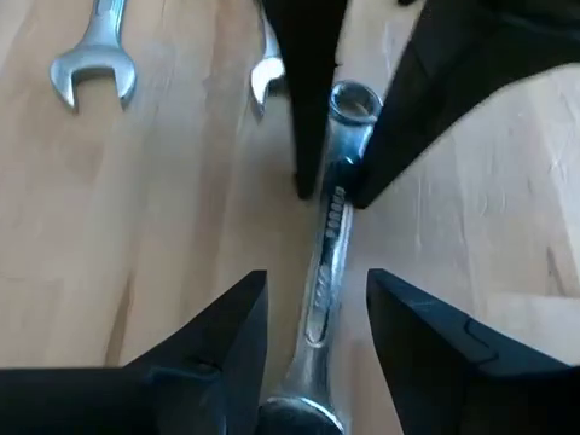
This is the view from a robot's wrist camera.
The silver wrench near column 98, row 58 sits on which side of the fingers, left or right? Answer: Left, I think.
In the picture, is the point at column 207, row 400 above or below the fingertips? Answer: In the picture, the point at column 207, row 400 is below the fingertips.
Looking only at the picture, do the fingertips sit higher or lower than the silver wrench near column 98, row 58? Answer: The fingertips are lower in the picture.
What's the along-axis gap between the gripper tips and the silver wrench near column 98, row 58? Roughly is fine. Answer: 6 cm or so.
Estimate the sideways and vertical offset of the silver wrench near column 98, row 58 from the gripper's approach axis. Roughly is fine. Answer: Shift 8 cm left and 6 cm up.
